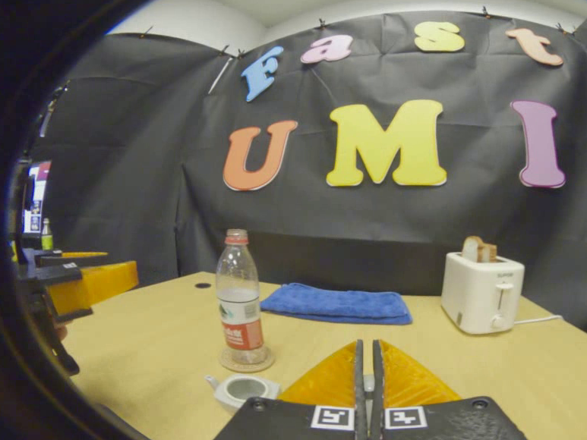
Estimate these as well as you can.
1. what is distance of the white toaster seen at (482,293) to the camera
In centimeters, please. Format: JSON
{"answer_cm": 34.0}
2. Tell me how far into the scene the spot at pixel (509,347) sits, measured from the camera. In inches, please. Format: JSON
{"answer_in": 10.1}
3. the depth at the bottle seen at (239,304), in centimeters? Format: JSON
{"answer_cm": 33.6}
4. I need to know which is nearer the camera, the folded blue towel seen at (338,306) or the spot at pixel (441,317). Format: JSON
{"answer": "spot at pixel (441,317)"}
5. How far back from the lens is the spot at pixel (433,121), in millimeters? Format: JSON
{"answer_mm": 599}
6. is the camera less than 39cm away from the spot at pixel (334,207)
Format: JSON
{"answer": false}
